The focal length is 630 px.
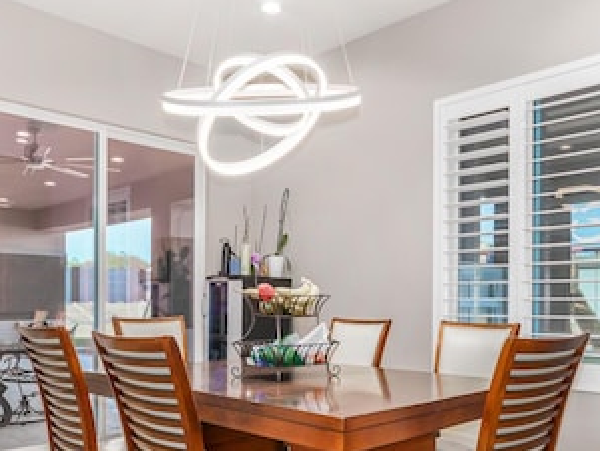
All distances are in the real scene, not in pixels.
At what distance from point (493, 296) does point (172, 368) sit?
2.59m

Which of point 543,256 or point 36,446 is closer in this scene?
point 543,256

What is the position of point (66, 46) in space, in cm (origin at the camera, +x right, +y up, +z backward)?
(-163, 124, -474)

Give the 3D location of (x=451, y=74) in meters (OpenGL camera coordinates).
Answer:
(1.00, 0.97, -4.16)

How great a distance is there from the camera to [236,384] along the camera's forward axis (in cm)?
229

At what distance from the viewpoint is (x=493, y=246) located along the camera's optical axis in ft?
12.4

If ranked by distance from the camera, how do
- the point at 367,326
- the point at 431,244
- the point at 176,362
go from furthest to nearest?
the point at 431,244, the point at 367,326, the point at 176,362

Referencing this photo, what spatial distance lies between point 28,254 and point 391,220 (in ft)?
8.34

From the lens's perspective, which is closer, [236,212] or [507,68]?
[507,68]

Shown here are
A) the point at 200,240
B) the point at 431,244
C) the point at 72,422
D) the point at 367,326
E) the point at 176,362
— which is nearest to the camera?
the point at 176,362

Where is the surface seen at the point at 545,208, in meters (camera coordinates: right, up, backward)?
(1.42, 0.09, -3.54)

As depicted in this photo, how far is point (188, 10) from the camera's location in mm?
4537

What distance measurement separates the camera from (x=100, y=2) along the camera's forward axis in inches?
176

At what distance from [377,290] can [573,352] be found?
277 cm

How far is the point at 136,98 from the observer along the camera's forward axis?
509cm

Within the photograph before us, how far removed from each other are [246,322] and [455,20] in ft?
9.09

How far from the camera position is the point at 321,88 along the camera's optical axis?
116 inches

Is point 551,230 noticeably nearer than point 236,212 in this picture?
Yes

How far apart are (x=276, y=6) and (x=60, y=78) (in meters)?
1.63

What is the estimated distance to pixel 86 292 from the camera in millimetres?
4731

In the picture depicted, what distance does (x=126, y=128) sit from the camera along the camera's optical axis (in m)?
5.08

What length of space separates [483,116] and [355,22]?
126 centimetres

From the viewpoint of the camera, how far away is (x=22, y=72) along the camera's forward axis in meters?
4.51
